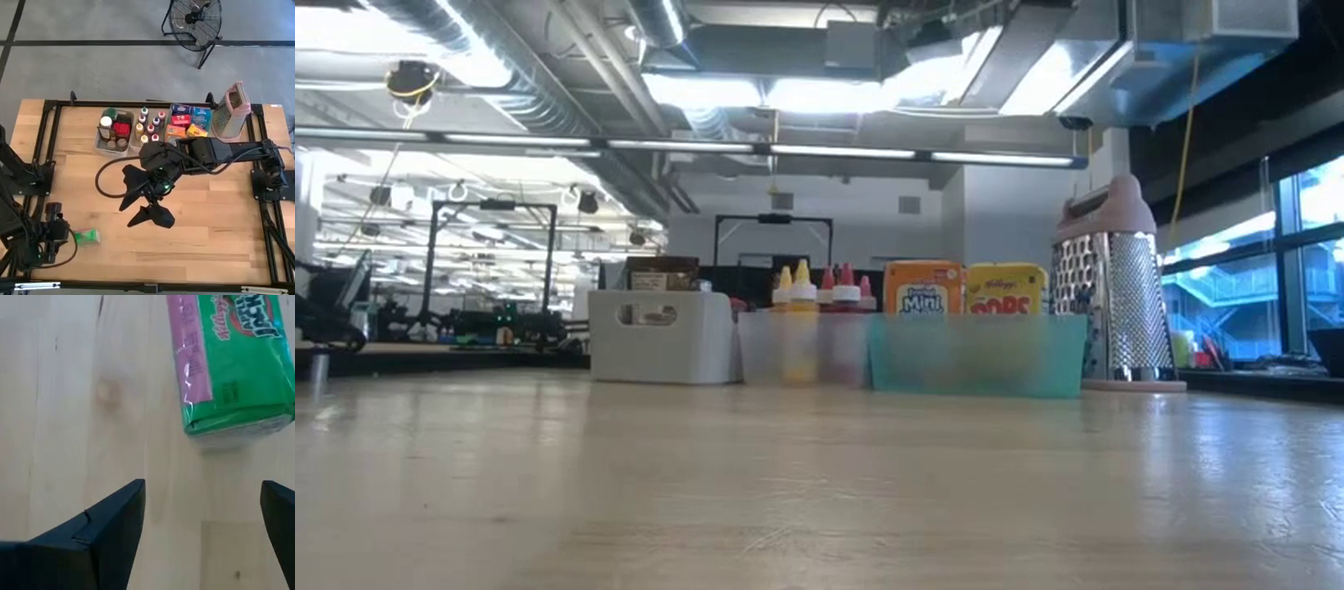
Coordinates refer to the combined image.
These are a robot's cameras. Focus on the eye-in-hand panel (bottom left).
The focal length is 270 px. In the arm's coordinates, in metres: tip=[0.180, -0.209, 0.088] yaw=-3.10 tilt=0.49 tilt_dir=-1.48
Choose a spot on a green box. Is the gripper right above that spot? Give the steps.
Green box: pixel (236, 356)
Going straight down, the gripper lands at: (195, 487)
Error right in the image ≈ 0.011 m
Error up in the image ≈ 0.044 m
Image right, in the arm's axes = (cos(yaw), sin(yaw)) = (cos(-3.10), sin(-3.10)) = (-0.999, -0.042)
Image up, in the arm's axes = (-sin(yaw), cos(yaw)) = (0.042, -0.999)
Move = error right × image right + error up × image up = 0.011 × (-0.999, -0.042) + 0.044 × (0.042, -0.999) = (-0.009, -0.044) m
Goal = tip + move = (0.180, -0.209) + (-0.009, -0.044) = (0.171, -0.253) m
Length of the move = √((-0.009)² + (-0.044)²) = 0.045 m
Lined up (within 0.02 m)? 0.045 ≥ 0.02, so no
